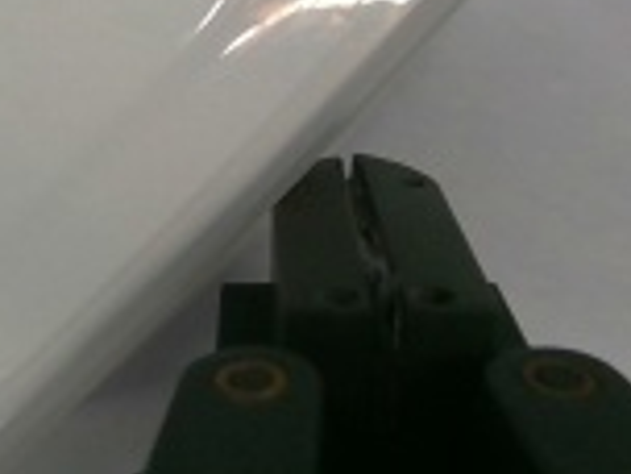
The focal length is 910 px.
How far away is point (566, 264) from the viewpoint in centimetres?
15.5

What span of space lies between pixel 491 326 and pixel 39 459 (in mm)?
105

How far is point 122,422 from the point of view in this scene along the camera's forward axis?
0.516 feet

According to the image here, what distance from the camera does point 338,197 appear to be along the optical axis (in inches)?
4.23

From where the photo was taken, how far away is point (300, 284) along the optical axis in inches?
3.30

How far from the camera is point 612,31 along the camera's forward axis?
15.6 cm

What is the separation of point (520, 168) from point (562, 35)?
0.080 feet

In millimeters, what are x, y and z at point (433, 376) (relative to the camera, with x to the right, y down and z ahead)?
(10, 12, 80)

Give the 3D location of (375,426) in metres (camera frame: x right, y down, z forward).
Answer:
(0.005, 0.017, 0.081)

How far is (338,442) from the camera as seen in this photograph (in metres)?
0.081

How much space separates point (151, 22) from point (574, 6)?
74 millimetres

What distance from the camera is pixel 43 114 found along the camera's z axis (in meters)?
0.157

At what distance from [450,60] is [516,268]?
0.038 metres

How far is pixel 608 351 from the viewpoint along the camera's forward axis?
155 mm

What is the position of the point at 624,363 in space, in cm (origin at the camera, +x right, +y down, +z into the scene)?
(5.2, 2.1, 15.5)

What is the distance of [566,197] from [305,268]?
8.2 cm

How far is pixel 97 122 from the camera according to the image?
0.155 meters
